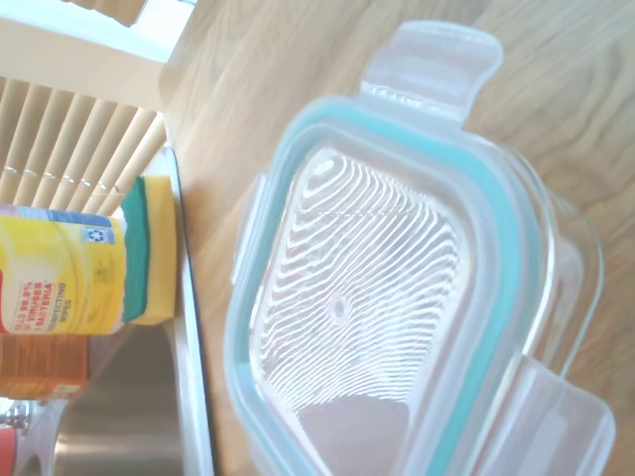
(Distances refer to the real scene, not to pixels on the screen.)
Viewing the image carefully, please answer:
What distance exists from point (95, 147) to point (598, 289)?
603 mm

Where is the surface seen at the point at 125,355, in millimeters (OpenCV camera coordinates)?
(-176, 101, 527)

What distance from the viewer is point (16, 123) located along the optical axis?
623mm

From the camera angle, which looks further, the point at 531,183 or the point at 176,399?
the point at 176,399

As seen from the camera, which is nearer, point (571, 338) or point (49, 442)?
point (571, 338)

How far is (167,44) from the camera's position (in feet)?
1.928

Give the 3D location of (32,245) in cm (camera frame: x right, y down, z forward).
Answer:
(-22.7, 0.3, 46.3)

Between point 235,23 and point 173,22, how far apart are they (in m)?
0.209

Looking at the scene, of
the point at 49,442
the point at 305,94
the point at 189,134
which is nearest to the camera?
the point at 305,94

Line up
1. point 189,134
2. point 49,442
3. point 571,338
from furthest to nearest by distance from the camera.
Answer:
1. point 49,442
2. point 189,134
3. point 571,338

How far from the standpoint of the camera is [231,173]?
1.289 feet

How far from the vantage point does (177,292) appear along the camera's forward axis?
429 mm

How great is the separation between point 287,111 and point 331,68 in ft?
0.143

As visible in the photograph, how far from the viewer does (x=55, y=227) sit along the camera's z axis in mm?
482

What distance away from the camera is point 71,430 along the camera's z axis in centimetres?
64.7

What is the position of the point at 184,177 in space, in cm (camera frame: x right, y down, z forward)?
(-10.9, -5.0, 45.9)

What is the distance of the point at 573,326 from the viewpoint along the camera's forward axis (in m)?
0.190

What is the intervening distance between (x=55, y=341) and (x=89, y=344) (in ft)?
0.106

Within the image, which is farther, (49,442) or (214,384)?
(49,442)

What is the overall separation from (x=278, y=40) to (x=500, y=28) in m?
0.170

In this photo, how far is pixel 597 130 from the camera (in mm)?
191

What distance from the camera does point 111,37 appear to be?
21.96 inches

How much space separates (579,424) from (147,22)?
53.3 centimetres
